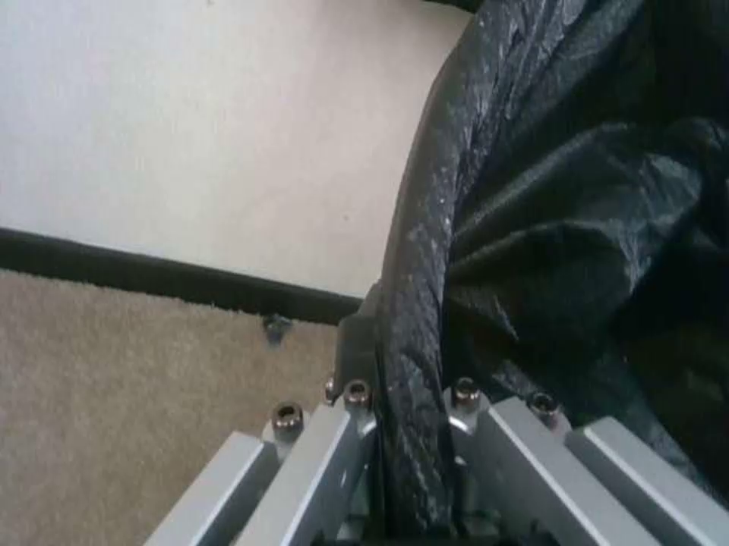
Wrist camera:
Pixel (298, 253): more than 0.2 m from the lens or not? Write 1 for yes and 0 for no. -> 1
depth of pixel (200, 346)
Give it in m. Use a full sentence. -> The distance between the lens and pixel (200, 346) is 0.519 m.
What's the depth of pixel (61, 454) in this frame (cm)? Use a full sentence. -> Relative to the camera, pixel (61, 454) sits at a depth of 39.7 cm.
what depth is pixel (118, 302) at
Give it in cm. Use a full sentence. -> The distance from the camera to pixel (118, 302) is 50.7 cm.
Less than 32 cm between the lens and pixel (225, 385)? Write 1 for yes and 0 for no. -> 0
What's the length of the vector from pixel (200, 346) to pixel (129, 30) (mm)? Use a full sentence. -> Measured in 3D, the distance from pixel (200, 346) to pixel (129, 30) is 302 mm.
